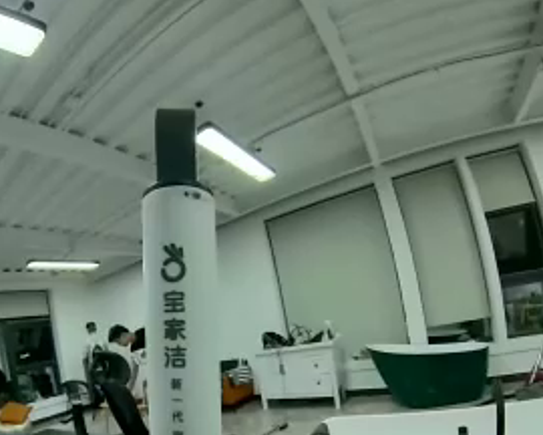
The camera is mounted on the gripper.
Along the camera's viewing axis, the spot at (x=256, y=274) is 4.17 meters out.
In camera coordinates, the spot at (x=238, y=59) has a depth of 2.07 meters.
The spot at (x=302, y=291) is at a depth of 3.94 meters.
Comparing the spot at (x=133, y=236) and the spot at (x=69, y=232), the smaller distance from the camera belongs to the spot at (x=69, y=232).
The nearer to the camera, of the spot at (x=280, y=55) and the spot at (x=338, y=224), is the spot at (x=280, y=55).
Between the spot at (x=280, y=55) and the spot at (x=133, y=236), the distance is 3.34 meters.
